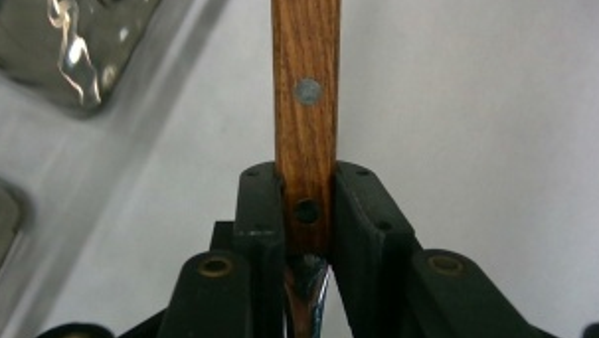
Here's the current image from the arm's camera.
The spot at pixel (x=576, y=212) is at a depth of seven inches.
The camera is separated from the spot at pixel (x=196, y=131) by six inches.
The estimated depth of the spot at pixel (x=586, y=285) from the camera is seven inches.
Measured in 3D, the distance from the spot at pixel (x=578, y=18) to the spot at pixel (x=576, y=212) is three inches.
